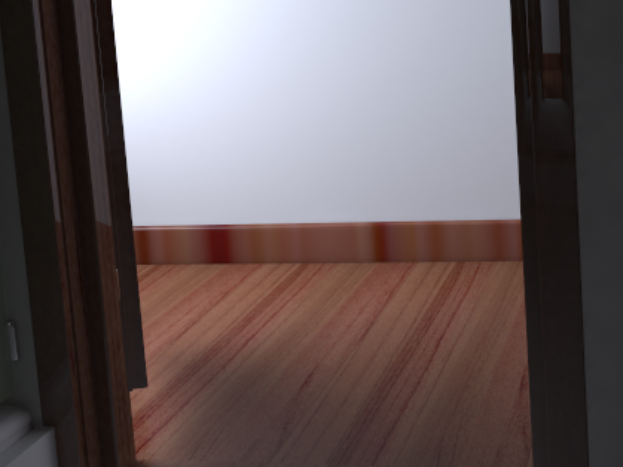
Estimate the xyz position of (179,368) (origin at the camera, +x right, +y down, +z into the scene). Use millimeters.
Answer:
(-279, 283, 2822)

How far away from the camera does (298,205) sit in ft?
12.0

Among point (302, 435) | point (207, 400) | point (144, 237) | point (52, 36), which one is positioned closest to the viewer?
point (52, 36)

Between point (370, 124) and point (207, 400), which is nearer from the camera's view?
point (207, 400)

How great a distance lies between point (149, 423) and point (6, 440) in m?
0.46

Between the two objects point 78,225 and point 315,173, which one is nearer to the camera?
point 78,225

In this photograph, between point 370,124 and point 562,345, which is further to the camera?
point 370,124

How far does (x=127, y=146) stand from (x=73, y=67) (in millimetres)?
1656

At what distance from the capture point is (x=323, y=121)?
358 centimetres

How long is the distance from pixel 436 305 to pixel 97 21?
4.21 ft

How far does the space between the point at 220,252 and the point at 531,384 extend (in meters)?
1.81

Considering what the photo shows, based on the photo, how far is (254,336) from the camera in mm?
3004

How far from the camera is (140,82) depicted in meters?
3.69

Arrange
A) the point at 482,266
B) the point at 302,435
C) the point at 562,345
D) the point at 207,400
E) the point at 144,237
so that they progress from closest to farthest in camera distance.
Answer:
the point at 562,345, the point at 302,435, the point at 207,400, the point at 482,266, the point at 144,237

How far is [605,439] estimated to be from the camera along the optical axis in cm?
193

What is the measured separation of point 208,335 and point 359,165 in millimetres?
770

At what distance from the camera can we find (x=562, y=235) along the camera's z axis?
1873 mm

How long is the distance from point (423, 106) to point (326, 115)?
27 cm

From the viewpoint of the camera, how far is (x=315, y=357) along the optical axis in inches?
111

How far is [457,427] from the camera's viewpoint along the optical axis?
92.8 inches

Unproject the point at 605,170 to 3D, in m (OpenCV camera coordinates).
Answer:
(0.41, -0.09, 1.84)

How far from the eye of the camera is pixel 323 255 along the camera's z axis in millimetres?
3640

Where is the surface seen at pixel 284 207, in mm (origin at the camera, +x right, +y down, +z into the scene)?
(-74, -73, 3663)
